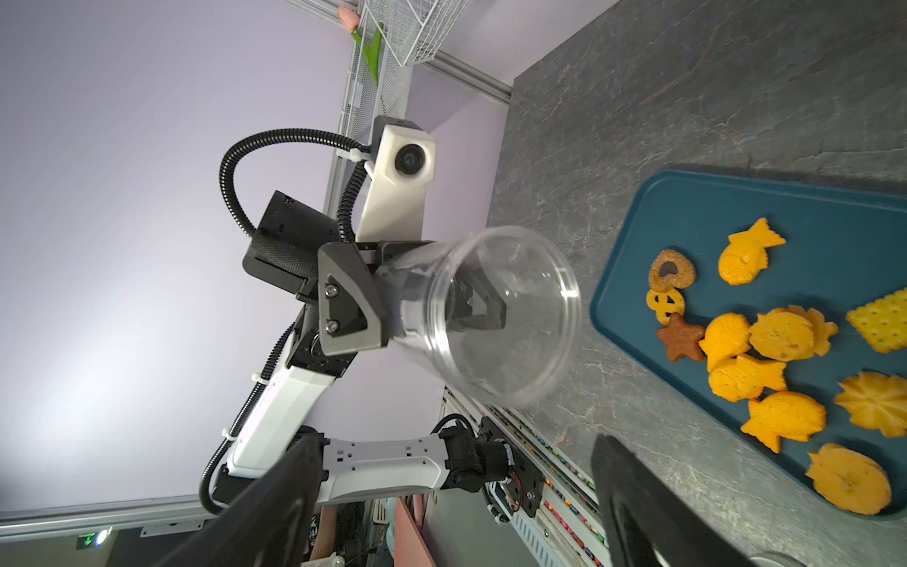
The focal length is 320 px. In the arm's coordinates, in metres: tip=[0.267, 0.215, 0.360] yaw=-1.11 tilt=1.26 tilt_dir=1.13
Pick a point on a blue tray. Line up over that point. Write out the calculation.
Blue tray: at (829, 274)
Going straight down, the gripper lands at: (866, 431)
Error right in the image ≈ 0.015 m, after correcting for the viewing angle (in raw pixels, the point is left of the landing spot)
Error up in the image ≈ 0.116 m
Image right, in the arm's axes = (cos(yaw), sin(yaw)) = (cos(-1.11), sin(-1.11)) = (0.445, -0.896)
Image up, in the arm's axes = (-sin(yaw), cos(yaw)) = (0.896, 0.445)
Move = error right × image right + error up × image up = 0.015 × (0.445, -0.896) + 0.116 × (0.896, 0.445) = (0.111, 0.038) m
Target = tip + move = (0.267, 0.215) + (0.111, 0.038) = (0.378, 0.253) m
Length of the move = √(0.111² + 0.038²) = 0.117 m
Lined up already (within 0.02 m)? 0.117 ≥ 0.02, so no
